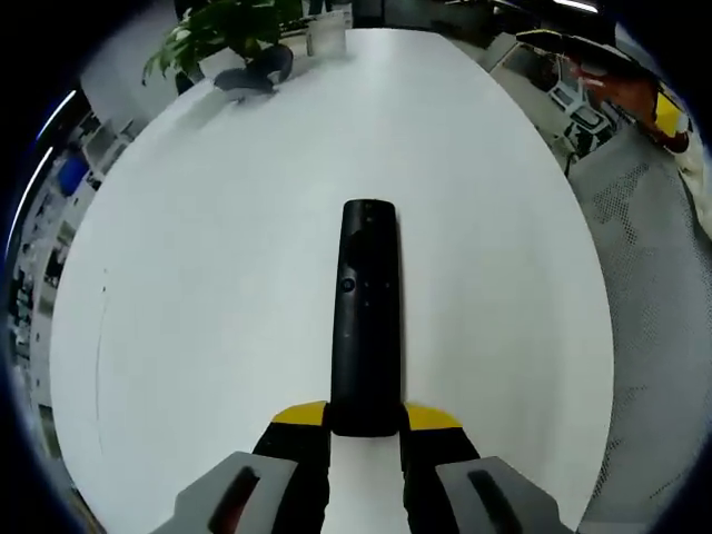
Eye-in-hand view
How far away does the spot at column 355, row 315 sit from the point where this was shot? 12.3 centimeters
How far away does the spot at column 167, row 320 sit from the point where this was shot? 15.2 centimeters
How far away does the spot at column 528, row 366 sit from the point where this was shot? 13.1 centimeters
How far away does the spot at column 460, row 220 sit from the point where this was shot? 17.2 centimeters
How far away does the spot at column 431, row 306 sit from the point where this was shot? 15.0 centimeters
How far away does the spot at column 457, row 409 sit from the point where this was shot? 12.6 centimeters
